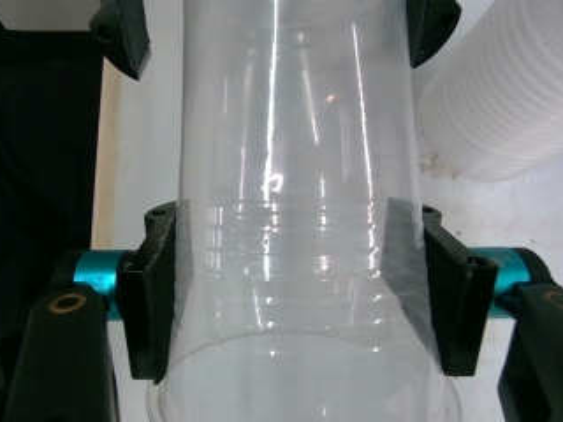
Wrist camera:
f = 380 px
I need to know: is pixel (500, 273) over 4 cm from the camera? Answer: Yes.
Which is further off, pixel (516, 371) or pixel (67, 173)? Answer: Pixel (67, 173).
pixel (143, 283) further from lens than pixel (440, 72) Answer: No.
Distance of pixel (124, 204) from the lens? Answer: 20.0 cm.
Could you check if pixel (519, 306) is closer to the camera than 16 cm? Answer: Yes.
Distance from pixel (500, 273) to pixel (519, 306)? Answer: 0.8 cm.
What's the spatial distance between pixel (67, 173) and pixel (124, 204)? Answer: 13.0 cm.
